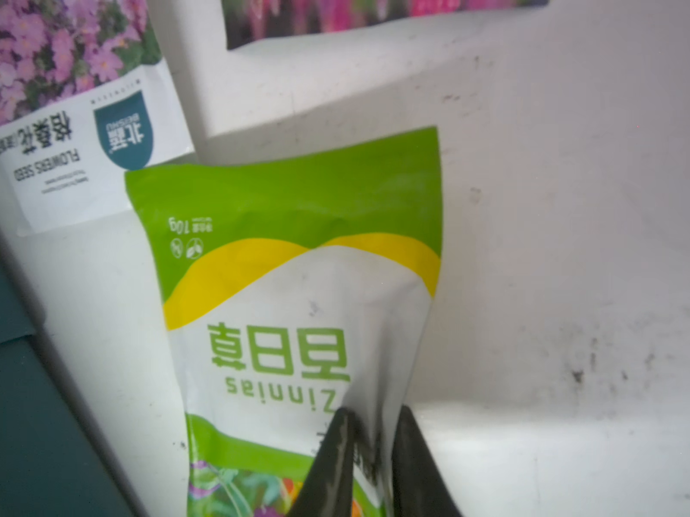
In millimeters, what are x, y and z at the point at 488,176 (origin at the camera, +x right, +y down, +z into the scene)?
(43, -23, 84)

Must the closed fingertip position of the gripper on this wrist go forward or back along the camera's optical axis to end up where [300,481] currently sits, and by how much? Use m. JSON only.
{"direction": "forward", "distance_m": 0.020}

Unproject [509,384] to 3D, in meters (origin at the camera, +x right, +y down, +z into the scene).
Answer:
(0.055, 0.039, 0.093)

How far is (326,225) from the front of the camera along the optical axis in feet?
0.312

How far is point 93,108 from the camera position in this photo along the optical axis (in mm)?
114

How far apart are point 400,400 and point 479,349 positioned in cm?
3.1

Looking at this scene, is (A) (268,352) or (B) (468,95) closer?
(B) (468,95)

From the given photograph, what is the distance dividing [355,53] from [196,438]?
15.2 centimetres

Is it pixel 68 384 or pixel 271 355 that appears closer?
pixel 271 355

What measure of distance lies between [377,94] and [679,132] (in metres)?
0.081

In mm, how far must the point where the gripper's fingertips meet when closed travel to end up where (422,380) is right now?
23

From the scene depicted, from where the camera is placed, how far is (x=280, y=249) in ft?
0.332

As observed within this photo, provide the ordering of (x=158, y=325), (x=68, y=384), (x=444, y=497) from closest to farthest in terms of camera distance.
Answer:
(x=444, y=497) → (x=158, y=325) → (x=68, y=384)

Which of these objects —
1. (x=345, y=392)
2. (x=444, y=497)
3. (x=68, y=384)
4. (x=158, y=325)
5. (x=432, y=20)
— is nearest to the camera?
(x=444, y=497)

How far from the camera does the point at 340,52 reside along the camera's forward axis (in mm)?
90

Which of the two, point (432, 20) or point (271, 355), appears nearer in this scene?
point (432, 20)

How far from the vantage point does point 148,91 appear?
0.346 feet

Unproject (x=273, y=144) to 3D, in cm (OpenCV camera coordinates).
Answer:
(-2.4, -3.6, 10.0)

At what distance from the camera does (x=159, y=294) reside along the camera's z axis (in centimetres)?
12.4

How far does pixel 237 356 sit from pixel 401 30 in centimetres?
11.6

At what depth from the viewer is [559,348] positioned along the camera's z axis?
86 millimetres

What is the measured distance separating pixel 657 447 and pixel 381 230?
105mm

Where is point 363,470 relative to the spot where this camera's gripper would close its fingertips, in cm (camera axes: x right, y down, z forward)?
(-0.1, 1.6, 0.3)

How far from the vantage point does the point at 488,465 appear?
0.099 meters

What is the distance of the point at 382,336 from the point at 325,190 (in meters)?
0.049

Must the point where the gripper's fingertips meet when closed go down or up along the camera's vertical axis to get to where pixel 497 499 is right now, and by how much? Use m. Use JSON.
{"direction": "down", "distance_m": 0.030}

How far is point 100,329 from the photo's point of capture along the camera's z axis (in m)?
0.138
